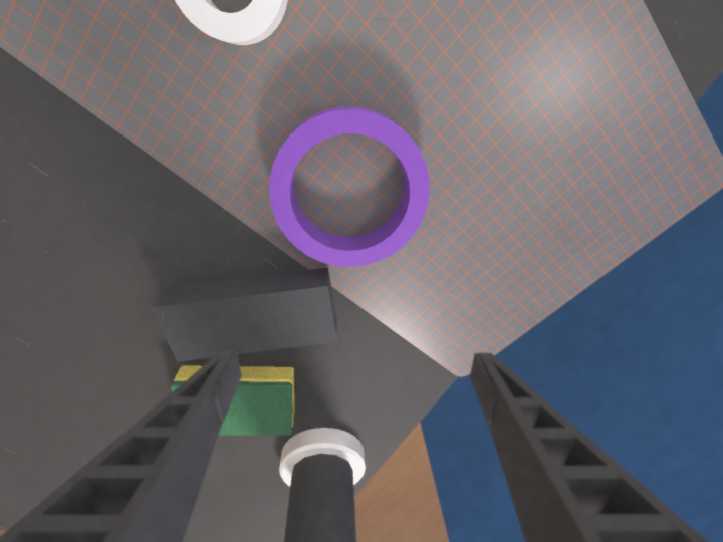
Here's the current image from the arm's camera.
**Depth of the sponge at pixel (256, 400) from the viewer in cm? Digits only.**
30.5

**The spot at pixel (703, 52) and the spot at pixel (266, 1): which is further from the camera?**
spot at pixel (703, 52)

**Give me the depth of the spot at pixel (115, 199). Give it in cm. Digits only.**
23.8

